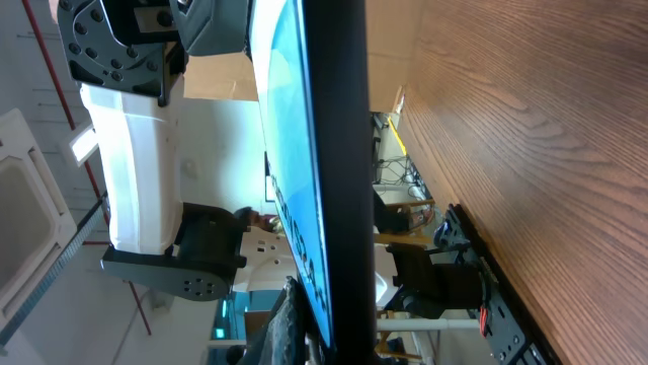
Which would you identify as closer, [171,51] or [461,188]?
[171,51]

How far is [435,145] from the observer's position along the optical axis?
0.68 m

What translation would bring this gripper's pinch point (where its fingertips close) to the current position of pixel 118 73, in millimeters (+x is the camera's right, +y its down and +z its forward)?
(-129, -104, 113)

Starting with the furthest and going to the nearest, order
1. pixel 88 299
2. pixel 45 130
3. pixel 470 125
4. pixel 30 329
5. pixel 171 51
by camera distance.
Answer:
1. pixel 88 299
2. pixel 45 130
3. pixel 30 329
4. pixel 470 125
5. pixel 171 51

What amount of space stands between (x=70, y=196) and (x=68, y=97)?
43.40 inches

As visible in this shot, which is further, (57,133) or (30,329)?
(57,133)

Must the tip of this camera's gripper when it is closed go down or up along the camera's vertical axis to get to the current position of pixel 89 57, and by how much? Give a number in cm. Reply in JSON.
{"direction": "up", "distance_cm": 11.0}

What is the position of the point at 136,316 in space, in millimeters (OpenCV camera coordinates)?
(-2749, 2017, 4847)

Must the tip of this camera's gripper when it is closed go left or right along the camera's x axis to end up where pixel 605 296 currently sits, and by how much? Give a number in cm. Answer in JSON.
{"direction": "right", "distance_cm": 26.6}

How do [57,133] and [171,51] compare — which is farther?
[57,133]

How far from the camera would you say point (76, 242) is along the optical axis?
343.8cm

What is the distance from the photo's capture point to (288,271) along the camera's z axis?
37.7 centimetres

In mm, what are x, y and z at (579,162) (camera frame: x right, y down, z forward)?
(268, -19, 338)

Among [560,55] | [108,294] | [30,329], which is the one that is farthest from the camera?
[108,294]

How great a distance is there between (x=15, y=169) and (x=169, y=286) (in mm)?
3002

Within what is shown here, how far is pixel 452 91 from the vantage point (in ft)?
2.03

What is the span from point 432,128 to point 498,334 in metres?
0.41

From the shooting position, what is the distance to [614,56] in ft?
1.01

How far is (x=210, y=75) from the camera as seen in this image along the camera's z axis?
0.89 metres

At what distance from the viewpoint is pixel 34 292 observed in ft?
9.03

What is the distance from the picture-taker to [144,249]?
0.32m

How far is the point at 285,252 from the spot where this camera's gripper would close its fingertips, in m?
0.29

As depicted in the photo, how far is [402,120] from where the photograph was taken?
880 mm

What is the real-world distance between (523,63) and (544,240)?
0.748 ft

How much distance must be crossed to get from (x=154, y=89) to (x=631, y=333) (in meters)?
0.43

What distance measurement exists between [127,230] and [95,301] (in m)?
4.67

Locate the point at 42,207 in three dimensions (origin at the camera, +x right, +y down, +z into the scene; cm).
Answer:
(-236.5, 22.2, 275.8)
